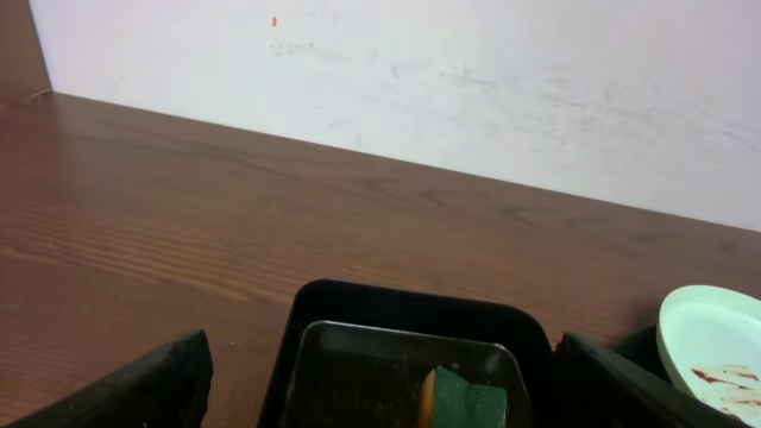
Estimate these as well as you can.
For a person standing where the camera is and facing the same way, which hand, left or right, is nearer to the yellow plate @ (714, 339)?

right

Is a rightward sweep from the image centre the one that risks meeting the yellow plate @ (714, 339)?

yes

